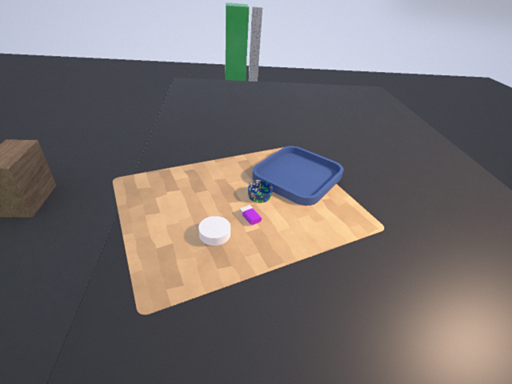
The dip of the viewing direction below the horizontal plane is 37 degrees.
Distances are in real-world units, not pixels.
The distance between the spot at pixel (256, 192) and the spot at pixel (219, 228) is 0.14 m.
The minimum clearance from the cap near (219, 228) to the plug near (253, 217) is 0.04 m.
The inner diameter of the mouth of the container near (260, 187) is 0.05 m.
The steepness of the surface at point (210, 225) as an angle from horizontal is 0 degrees.
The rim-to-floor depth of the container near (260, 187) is 0.02 m.
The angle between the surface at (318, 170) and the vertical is 90 degrees.
